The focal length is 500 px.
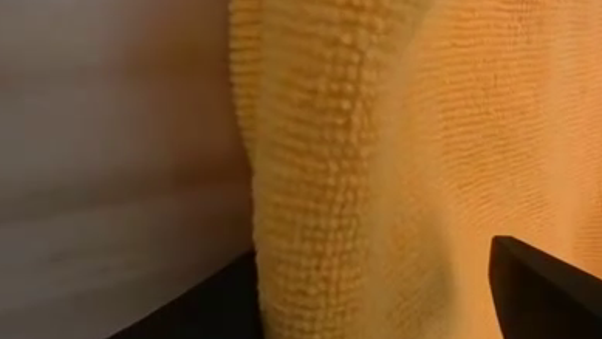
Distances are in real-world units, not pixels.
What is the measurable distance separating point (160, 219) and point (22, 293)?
2.1 centimetres

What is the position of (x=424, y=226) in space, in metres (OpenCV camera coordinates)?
(0.028, 0.013, 0.110)

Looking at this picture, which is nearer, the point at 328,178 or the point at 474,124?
the point at 328,178

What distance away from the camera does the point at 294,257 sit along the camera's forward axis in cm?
7.9

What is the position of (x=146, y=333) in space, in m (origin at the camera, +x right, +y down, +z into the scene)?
(-0.019, 0.021, 0.065)

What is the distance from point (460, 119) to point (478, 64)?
0.58 inches

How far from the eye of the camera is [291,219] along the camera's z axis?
7.8cm

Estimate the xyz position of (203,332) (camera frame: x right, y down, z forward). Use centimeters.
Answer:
(-1.2, 2.1, 6.4)

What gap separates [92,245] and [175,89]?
26 mm

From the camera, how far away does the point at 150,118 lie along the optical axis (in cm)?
7.7

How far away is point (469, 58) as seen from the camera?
11.7 cm

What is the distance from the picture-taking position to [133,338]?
0.208 feet

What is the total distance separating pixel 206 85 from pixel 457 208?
0.071 metres

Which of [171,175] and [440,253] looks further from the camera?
[440,253]

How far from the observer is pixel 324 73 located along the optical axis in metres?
0.072

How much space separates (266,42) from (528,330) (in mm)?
65

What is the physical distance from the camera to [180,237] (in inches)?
3.34

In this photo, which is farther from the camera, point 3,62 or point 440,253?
point 440,253

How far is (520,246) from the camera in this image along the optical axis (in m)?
0.092

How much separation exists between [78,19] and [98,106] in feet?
0.038

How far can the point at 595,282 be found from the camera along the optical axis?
0.075 meters
